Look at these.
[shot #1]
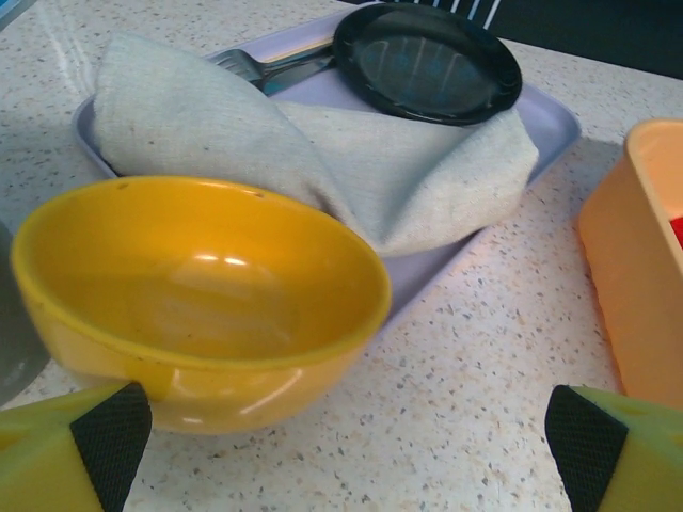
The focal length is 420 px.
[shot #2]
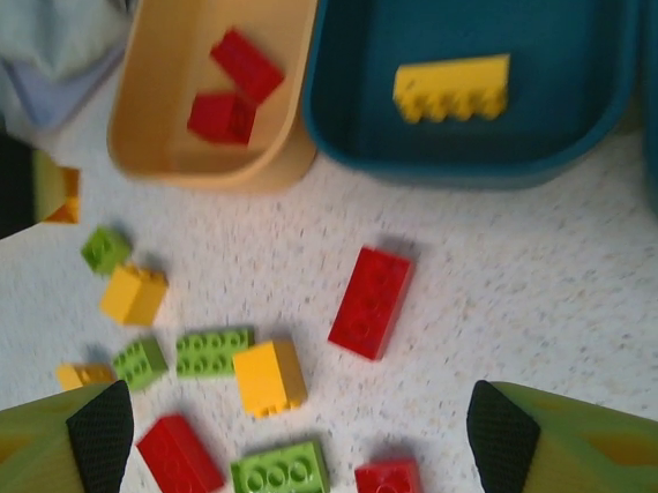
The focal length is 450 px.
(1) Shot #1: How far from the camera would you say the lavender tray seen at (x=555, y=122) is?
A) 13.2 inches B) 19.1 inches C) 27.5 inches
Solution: A
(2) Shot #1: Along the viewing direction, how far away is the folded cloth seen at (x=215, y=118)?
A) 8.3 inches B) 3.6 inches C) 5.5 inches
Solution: A
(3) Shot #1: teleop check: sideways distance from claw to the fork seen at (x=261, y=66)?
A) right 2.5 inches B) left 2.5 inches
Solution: B
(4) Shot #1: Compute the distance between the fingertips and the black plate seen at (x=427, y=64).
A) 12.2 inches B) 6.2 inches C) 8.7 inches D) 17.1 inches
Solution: A
